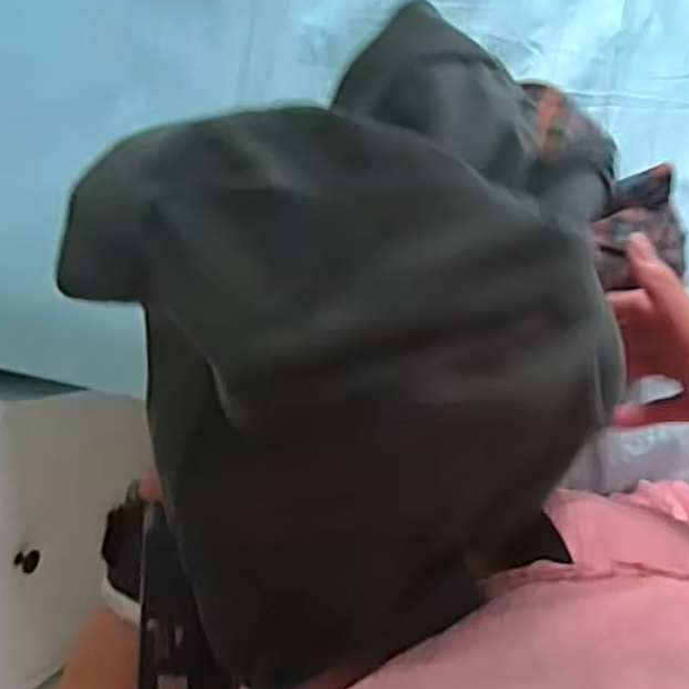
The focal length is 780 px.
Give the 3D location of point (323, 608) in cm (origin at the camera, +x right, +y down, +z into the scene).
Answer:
(-0.5, 8.0, 26.6)

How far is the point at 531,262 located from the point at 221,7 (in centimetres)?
67.0

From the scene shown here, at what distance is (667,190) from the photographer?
2.274 ft

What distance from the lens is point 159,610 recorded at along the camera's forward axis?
297mm

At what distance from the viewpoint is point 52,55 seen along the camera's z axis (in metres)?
0.828

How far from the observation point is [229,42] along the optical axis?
79.1cm

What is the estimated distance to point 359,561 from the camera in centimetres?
25.5

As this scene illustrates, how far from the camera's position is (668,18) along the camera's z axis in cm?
69.6

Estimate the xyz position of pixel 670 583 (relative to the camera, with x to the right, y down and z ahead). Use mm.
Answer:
(130, 93, 315)

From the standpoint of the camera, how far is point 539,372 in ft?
0.781

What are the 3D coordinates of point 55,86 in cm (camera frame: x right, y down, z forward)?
(-29.8, -27.3, 82.6)

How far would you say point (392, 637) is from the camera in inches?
11.09

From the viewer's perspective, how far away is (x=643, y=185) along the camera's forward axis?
680 mm

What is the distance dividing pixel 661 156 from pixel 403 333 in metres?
0.592
